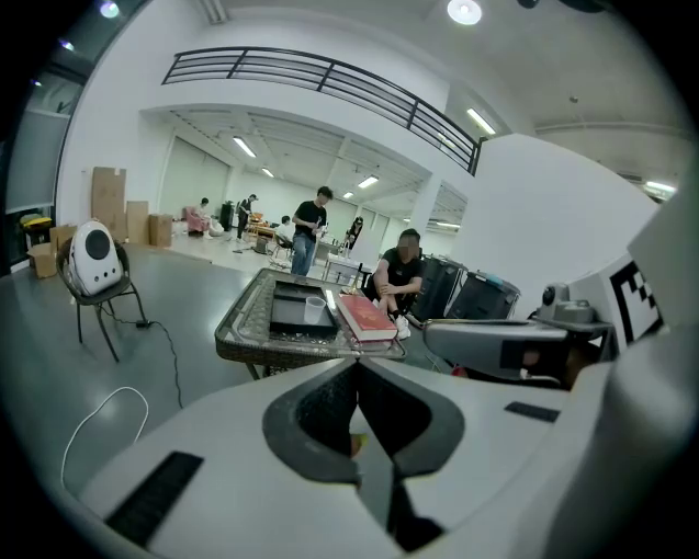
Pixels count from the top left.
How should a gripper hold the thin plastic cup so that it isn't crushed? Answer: Gently, by its sides
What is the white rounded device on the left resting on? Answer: A chair
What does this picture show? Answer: A fisheye view past a gripper shows a large white room with a small table in front, several people, cardboard boxes and a balcony above.
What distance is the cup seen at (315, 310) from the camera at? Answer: Roughly 54 cm.
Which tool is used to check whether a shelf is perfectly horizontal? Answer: A spirit level
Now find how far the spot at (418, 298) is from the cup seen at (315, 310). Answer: Roughly 220 cm.
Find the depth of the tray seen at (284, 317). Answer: Roughly 54 cm.
